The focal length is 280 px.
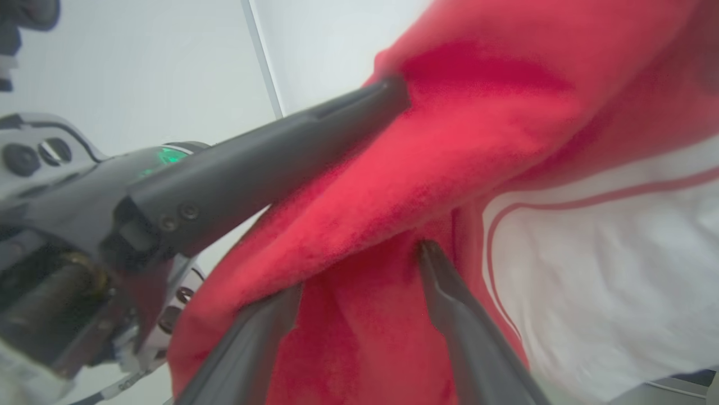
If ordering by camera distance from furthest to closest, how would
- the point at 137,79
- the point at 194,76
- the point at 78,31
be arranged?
the point at 194,76 → the point at 137,79 → the point at 78,31

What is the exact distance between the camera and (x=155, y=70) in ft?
1.767

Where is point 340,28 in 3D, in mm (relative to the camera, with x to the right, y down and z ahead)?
(-43, -469, 656)

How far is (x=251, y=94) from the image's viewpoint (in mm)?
783

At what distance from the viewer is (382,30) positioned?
1.967 ft

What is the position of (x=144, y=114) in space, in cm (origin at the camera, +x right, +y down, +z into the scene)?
(-42.4, -21.8, 53.7)

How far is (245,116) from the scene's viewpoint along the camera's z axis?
30.76 inches

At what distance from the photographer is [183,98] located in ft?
1.937

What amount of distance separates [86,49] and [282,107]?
479 mm

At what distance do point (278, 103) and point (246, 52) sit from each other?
15.5 centimetres

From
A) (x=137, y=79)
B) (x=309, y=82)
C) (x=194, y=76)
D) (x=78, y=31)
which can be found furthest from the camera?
(x=309, y=82)

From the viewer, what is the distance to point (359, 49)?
0.649m

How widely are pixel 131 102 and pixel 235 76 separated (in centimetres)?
28.1

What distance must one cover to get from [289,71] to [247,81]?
0.401ft

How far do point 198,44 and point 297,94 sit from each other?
278 millimetres

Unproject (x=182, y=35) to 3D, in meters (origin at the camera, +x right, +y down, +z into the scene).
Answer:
(-0.372, -0.399, 0.569)

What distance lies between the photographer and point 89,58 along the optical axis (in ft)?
1.486

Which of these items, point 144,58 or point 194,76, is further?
point 194,76

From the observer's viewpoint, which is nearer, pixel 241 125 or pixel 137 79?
pixel 137 79

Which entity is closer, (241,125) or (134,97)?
(134,97)

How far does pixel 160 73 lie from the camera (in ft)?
1.795

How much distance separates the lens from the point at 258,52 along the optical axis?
798mm

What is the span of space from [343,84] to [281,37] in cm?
25.2
